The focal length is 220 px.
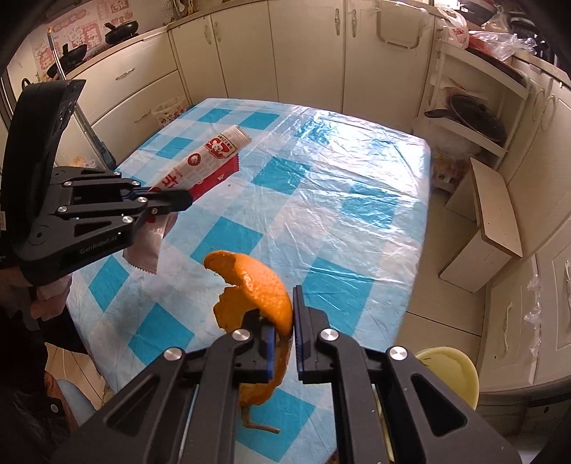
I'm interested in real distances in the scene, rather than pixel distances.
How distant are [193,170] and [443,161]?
908 millimetres

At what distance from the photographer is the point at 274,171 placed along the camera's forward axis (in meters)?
0.263

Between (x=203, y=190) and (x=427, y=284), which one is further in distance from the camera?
(x=427, y=284)

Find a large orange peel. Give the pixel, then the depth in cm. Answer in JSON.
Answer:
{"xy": [258, 285], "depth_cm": 9.2}

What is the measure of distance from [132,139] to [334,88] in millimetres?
1200

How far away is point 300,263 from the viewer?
0.627 ft

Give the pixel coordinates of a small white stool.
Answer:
(489,221)

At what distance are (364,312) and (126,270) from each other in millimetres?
245

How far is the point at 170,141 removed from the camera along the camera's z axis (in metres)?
0.340

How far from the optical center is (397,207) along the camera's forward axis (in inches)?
8.50

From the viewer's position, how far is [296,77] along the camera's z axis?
0.890 metres

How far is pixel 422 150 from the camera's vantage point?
0.888 feet

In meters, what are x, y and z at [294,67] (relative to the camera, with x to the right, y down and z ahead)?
(0.042, -0.852, 0.847)

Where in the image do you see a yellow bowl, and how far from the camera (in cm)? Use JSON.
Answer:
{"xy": [448, 371], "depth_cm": 28.4}

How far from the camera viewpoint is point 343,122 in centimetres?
31.9

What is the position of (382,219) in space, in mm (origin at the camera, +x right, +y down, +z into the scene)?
(99, -20, 209)

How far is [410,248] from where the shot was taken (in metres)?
0.187

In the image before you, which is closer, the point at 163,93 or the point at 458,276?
the point at 458,276

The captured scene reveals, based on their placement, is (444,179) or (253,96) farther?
(253,96)

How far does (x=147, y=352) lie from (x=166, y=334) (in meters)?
0.027
